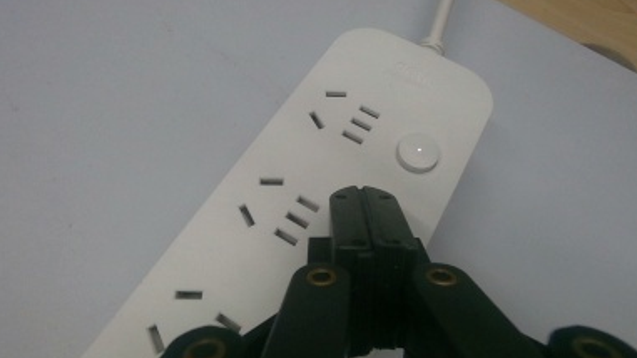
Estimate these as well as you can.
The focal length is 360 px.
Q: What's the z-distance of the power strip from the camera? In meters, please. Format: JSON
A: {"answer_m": 0.114}
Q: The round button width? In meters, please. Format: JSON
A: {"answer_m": 0.014}
